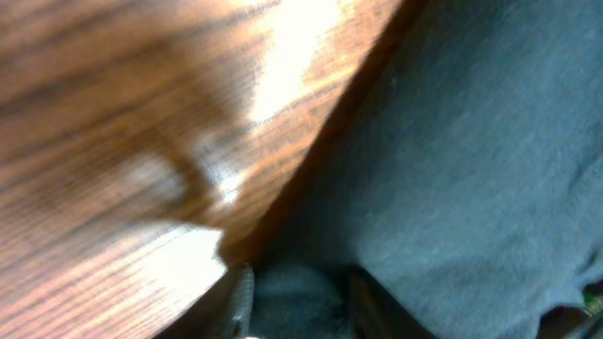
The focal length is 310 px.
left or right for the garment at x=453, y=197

Right, I think.

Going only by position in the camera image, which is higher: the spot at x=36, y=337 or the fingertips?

The fingertips are higher in the camera image.

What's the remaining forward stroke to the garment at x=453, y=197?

Looks like 3.4 centimeters.

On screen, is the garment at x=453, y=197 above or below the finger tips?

In the shot, the garment at x=453, y=197 is above the finger tips.

